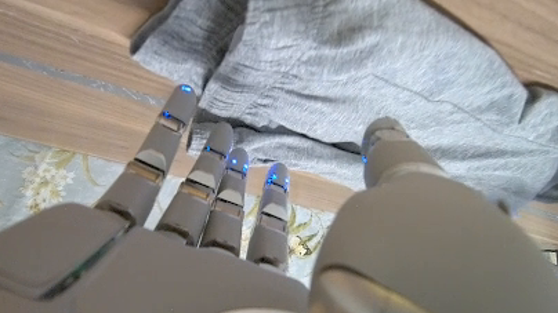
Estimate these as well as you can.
Q: So how much further back is point (463,145) than point (43,35), then?
(1) 6.7 centimetres
(2) 3.9 centimetres
(3) 11.6 centimetres
(4) 20.0 centimetres
A: 1
Q: Tell me the distance between the camera and point (312,113).
(1) 48.3 centimetres
(2) 7.2 centimetres
(3) 25.6 centimetres
(4) 13.5 centimetres
A: 3
Q: Tell me the distance between the camera and point (250,113).
(1) 40.1 centimetres
(2) 26.4 centimetres
A: 2
Q: distance camera point (557,55)
(1) 22.4 centimetres
(2) 47.7 centimetres
(3) 4.9 centimetres
(4) 10.5 centimetres
A: 1
